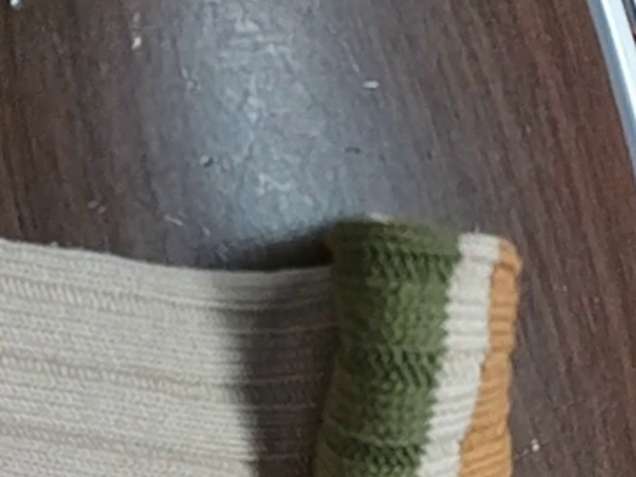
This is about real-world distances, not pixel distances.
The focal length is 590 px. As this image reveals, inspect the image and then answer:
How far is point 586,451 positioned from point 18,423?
12.2 cm

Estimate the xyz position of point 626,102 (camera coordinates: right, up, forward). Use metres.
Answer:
(0.082, 0.038, 0.141)

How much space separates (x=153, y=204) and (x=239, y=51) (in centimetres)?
3.1

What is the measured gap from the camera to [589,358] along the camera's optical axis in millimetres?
128

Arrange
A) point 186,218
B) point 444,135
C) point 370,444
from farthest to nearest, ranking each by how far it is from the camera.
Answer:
point 444,135
point 186,218
point 370,444

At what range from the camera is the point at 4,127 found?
84 millimetres

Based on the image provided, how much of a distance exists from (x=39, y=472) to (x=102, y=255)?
0.03 metres

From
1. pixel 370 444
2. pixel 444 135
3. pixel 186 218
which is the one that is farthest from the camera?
pixel 444 135

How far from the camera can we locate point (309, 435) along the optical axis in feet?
0.30

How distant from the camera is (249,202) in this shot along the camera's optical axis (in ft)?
0.32

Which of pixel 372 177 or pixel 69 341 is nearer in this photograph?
pixel 69 341

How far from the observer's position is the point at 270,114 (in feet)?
0.33

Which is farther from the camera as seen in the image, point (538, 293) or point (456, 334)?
point (538, 293)

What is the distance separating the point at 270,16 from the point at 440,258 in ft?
0.19

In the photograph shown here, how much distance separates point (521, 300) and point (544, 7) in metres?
0.07

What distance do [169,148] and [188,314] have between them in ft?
0.09

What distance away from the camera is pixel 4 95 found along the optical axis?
8.4 centimetres

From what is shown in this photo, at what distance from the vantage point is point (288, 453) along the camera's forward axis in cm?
8.9

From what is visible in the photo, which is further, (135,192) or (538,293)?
(538,293)

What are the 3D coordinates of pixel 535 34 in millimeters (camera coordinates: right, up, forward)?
(51, 50, 129)

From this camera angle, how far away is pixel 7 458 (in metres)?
0.07

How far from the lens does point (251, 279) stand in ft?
0.32

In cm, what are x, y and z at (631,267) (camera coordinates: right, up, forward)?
(8.1, -0.7, 13.7)
